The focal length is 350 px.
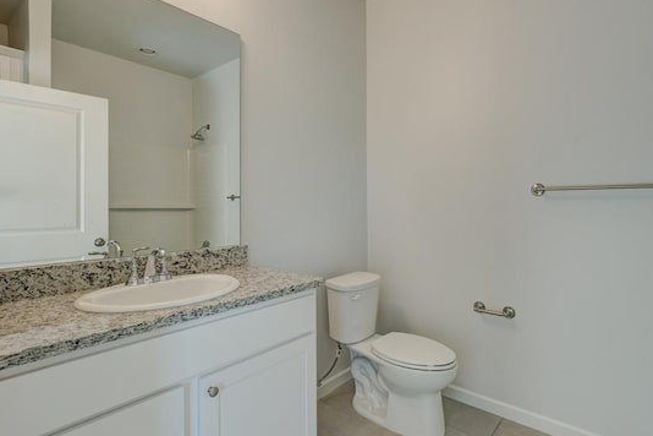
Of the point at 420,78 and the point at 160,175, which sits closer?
the point at 160,175

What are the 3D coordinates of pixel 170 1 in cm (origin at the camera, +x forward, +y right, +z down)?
(144, -64, -89)

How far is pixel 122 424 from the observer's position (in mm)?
864

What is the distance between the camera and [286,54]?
1862 millimetres

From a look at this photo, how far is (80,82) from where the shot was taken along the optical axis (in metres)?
1.26

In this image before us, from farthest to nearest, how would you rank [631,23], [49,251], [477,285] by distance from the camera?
[477,285] → [631,23] → [49,251]

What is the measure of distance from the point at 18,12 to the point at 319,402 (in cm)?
215

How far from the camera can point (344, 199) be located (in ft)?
7.26

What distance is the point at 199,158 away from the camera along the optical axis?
61.9 inches

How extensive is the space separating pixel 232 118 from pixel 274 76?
36cm

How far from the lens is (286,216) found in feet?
6.18

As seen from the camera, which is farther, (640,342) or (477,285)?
(477,285)

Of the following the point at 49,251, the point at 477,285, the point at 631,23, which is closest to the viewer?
the point at 49,251

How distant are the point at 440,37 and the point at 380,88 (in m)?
0.48

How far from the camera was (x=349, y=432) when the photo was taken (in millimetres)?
1761

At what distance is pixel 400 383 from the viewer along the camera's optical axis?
5.43 ft

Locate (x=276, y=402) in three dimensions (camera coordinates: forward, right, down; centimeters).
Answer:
(121, -16, 62)

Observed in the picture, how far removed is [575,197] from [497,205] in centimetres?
36

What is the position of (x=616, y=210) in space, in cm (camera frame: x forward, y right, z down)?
(147, 131, -4)

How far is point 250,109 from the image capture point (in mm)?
1711

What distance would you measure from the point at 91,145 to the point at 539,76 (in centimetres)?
199

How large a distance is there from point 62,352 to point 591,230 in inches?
77.1

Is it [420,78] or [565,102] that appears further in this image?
[420,78]
